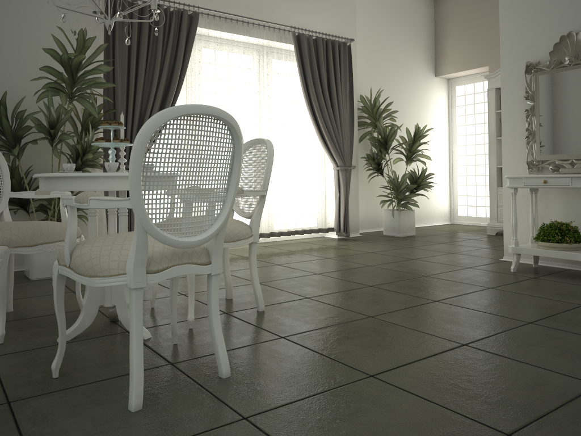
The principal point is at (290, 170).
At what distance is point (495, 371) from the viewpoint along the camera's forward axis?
2.03 meters

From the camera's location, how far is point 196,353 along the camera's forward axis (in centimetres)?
229

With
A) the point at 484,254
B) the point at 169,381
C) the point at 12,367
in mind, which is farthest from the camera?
the point at 484,254

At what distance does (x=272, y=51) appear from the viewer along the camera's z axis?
20.0ft

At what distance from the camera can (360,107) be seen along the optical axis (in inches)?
293

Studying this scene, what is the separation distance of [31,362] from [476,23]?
7.64 m

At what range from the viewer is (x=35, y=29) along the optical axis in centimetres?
462

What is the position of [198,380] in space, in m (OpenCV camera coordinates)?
(-0.36, 0.83, 1.97)

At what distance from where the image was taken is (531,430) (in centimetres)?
156

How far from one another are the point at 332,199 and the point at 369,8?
10.1ft

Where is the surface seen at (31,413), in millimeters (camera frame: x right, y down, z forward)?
(-883, 827, 1707)

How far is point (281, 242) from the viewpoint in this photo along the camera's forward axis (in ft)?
20.6

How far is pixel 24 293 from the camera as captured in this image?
3552 millimetres

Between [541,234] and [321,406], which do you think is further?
[541,234]

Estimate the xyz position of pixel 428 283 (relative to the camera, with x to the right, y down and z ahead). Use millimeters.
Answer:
(1040, 845, 3769)

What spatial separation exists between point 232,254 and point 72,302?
7.21ft

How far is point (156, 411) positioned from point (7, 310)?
1.84 m

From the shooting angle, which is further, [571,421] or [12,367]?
[12,367]

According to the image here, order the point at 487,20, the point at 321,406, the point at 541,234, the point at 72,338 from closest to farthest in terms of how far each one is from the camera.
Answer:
1. the point at 321,406
2. the point at 72,338
3. the point at 541,234
4. the point at 487,20

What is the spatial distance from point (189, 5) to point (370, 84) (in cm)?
325

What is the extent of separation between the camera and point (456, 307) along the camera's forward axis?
3049 millimetres

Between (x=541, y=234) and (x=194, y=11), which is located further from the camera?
(x=194, y=11)

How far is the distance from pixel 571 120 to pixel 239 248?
3585 mm
